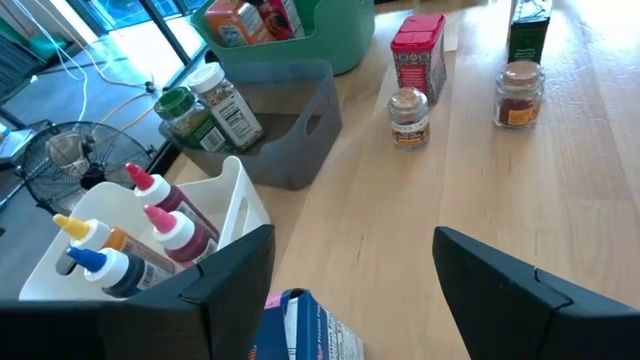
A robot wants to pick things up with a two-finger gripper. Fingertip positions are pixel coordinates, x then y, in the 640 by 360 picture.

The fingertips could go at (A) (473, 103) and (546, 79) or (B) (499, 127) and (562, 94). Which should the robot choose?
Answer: A

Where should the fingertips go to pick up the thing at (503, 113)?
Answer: [[483, 97], [555, 98]]

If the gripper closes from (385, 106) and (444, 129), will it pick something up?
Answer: Yes

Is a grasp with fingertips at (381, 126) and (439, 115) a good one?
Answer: Yes

